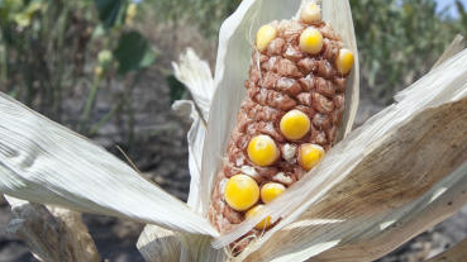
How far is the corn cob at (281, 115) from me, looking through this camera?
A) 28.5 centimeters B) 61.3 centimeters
A
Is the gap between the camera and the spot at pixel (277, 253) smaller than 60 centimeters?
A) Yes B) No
A
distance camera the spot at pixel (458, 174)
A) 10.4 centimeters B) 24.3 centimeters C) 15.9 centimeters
B
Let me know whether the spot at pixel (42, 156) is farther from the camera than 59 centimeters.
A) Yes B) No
B
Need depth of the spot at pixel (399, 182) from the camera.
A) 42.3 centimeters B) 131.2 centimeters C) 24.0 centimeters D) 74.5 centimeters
C
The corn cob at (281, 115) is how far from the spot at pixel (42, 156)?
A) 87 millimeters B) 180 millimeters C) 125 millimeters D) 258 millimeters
A
